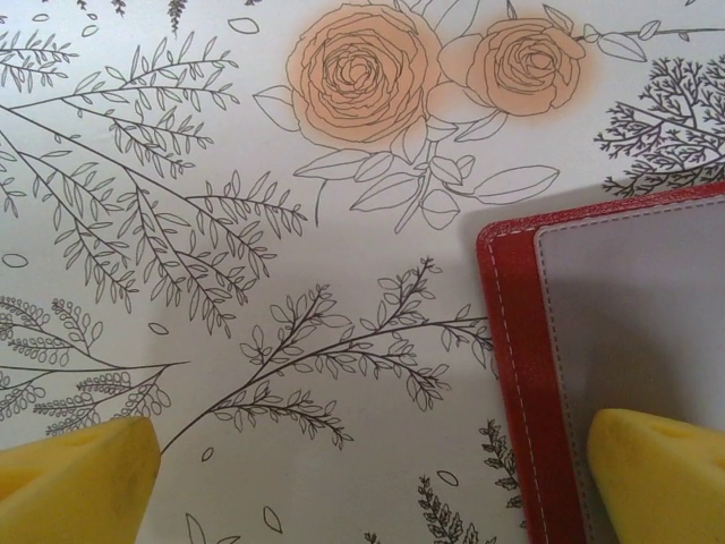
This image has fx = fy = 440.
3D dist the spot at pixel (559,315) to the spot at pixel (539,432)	1.0 inches
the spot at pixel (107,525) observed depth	3.0 inches
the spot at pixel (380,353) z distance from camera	4.1 inches
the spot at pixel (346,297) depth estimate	4.2 inches
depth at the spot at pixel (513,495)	3.9 inches
